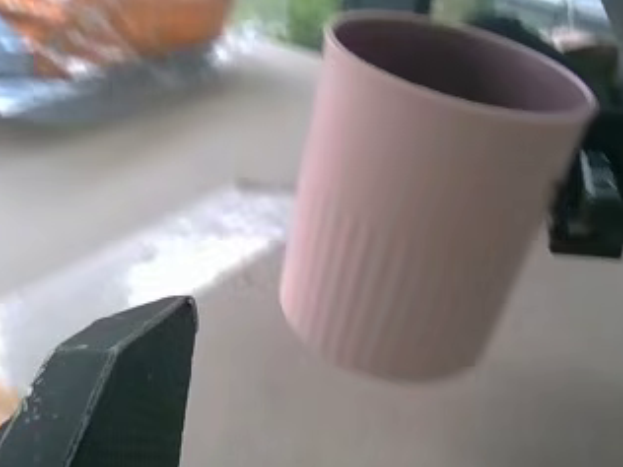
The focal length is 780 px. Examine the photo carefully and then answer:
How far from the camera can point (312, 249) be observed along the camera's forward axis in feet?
0.832

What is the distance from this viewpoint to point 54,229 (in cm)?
39.3

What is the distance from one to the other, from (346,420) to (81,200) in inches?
8.37

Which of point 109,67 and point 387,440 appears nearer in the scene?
point 387,440

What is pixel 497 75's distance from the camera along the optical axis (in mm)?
261

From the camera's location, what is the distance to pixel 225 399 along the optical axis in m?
0.289

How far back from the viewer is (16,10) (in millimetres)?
507

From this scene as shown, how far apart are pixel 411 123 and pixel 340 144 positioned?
0.026m

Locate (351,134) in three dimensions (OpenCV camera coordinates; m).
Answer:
(0.012, -0.028, 0.226)

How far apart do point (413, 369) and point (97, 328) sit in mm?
181

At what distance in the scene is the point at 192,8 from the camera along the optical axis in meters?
0.608

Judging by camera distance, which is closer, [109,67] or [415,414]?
[415,414]

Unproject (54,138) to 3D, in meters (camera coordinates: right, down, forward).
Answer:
(-0.158, -0.058, 0.490)

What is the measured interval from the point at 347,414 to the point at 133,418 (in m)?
0.218

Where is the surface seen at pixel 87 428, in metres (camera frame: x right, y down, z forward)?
(-0.019, 0.017, 0.067)

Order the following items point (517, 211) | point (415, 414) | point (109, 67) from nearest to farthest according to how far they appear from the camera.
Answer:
point (517, 211) < point (415, 414) < point (109, 67)

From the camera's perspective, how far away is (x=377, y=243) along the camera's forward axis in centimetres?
23.4

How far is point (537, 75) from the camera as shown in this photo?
0.822ft

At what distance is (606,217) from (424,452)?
4.06 inches

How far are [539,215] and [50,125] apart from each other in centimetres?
36.4

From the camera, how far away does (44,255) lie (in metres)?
0.369

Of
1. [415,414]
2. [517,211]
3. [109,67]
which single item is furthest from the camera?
[109,67]
